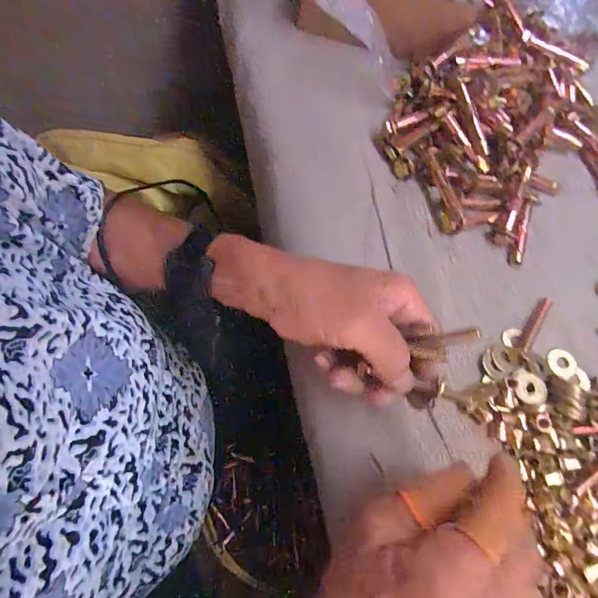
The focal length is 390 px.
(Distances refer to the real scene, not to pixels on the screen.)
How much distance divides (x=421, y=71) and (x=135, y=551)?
432mm

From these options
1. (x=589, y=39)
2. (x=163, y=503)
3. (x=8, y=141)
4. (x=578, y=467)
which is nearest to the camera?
(x=8, y=141)

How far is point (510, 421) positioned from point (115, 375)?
10.17 inches

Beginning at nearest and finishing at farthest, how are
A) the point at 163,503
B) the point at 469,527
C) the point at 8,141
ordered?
the point at 469,527
the point at 8,141
the point at 163,503

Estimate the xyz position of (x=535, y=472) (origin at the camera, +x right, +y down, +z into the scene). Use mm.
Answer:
(149, 109, 250)

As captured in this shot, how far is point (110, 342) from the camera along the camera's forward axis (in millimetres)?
250

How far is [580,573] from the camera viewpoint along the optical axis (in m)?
0.230

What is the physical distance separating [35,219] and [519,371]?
321 mm

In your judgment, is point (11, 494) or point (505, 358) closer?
point (11, 494)

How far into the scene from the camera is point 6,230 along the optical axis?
0.648 feet

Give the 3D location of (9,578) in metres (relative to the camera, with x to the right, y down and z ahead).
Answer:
(-0.135, 0.131, 0.185)

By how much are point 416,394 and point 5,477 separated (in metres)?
0.206

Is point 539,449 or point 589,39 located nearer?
point 539,449

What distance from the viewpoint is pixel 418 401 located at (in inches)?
8.91

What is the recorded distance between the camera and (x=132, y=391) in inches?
9.87

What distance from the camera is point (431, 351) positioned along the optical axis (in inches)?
8.64

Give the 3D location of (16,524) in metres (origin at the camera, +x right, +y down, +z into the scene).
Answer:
(-0.124, 0.099, 0.173)

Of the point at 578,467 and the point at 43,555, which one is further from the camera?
the point at 578,467

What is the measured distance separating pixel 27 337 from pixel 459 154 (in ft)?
1.039

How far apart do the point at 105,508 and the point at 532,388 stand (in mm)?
281

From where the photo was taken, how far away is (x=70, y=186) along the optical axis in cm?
25.0

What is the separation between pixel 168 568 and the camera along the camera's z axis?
11.33 inches

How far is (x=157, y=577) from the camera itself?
0.929 ft
